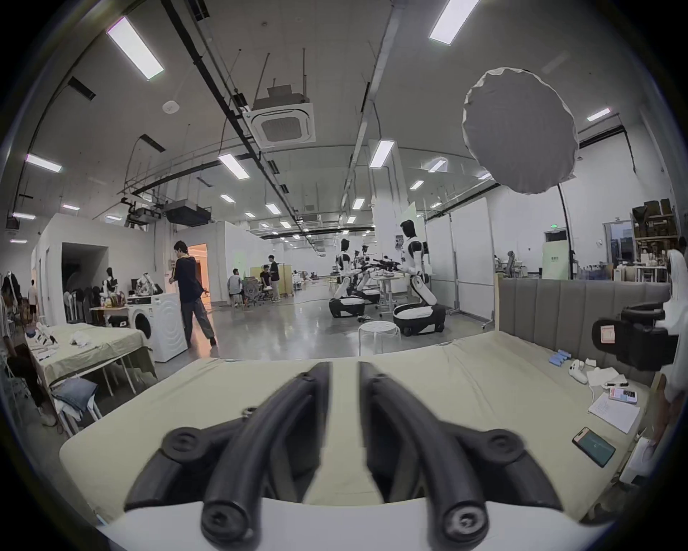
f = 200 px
Pick the nearer of pixel (226, 277) and pixel (290, 322).
pixel (290, 322)
Pixel (270, 132) further away than pixel (455, 266)? Yes or no?
no
From the camera, how far is pixel (376, 192)? Roughly is fine.
around 6.3 m
